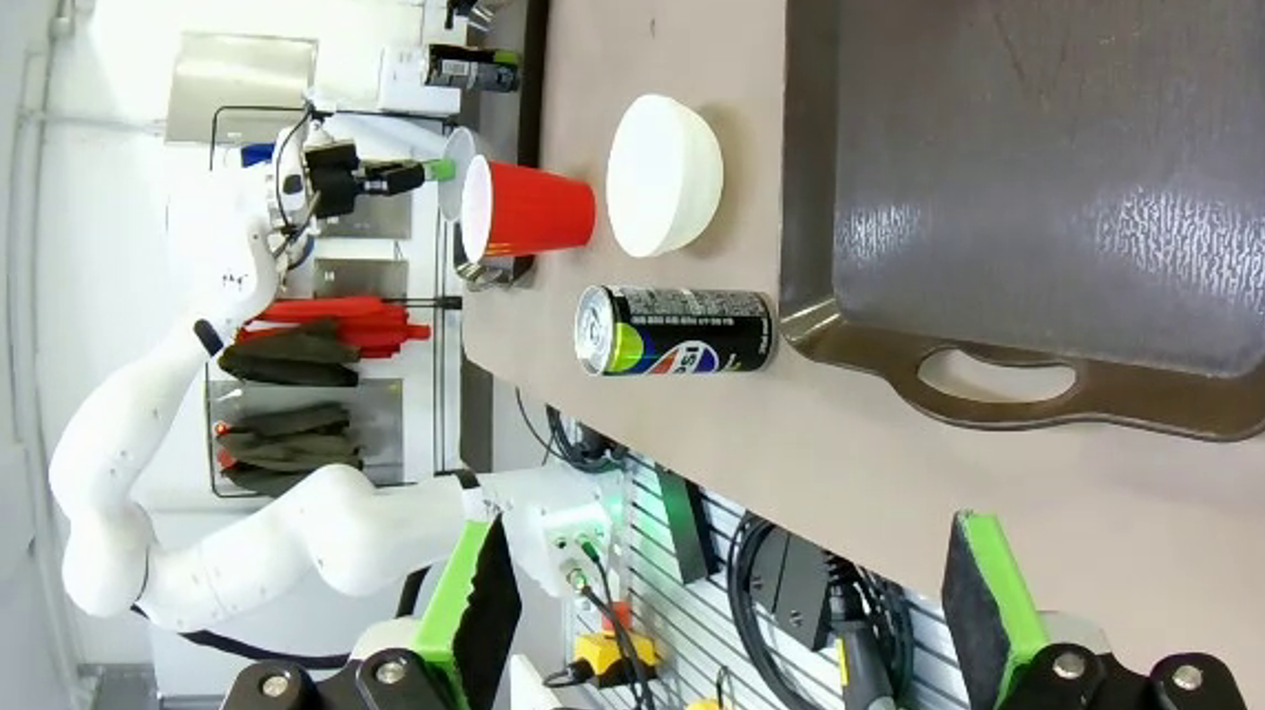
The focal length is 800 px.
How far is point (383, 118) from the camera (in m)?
3.69
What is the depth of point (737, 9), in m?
0.53
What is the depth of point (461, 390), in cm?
417.2
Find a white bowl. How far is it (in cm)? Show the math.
Location: (666, 158)
Edge pixels: (664, 98), (664, 253)
Apparent size = 253 - 98 = 155 px
Actual size ≈ 10.4 cm
Distance = focal length * actual size / apparent size = 800 * 10.4 / 155 = 53.7 cm
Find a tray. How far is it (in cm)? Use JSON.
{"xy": [1044, 153], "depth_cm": 32.5}
